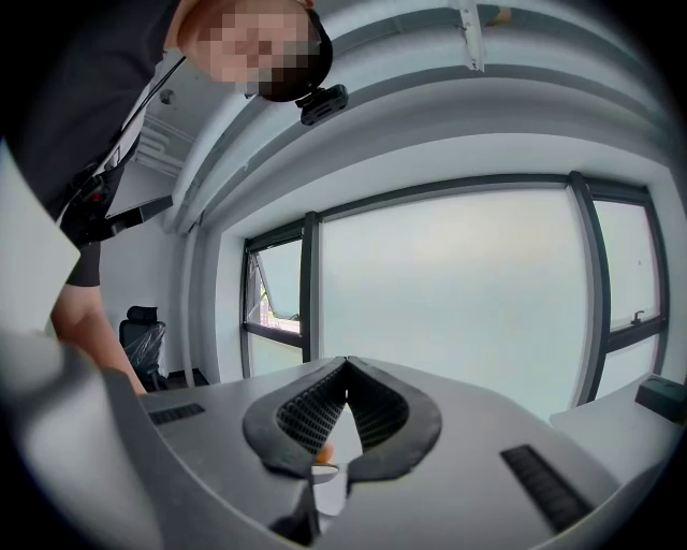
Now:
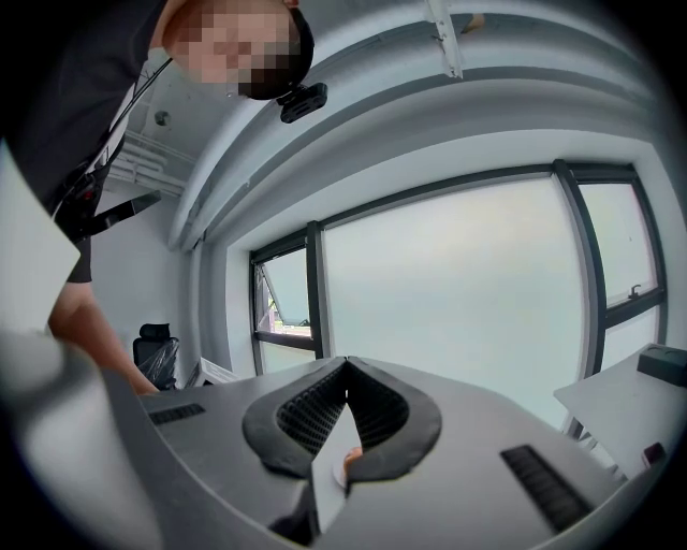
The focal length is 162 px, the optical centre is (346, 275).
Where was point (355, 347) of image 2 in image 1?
[346, 345]
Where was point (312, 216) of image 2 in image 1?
[311, 206]
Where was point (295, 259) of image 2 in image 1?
[291, 250]
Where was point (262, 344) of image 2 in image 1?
[250, 336]
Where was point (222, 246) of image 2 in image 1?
[217, 231]
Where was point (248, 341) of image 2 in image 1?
[236, 331]
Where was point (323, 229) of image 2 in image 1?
[322, 221]
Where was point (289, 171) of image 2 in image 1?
[290, 156]
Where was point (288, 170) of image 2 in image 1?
[289, 155]
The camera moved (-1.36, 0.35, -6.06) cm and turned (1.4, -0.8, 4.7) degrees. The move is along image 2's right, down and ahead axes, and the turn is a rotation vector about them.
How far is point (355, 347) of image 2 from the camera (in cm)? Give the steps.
Match in image 1: (346, 345)
Lens distortion: small
Without the rotation = (346, 345) rotated by (-1.4, 0.8, -4.7) degrees = (354, 349)
Parallax in y = 349 - 347 = 2 px, too small to triangulate
Estimated depth ≈ 99.3 cm
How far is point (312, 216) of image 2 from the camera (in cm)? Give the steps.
Match in image 1: (311, 206)
Lens distortion: small
Without the rotation = (311, 206) rotated by (-1.4, 0.8, -4.7) degrees = (308, 214)
Parallax in x = 308 - 312 = -4 px, too small to triangulate
Estimated depth ≈ 104.8 cm
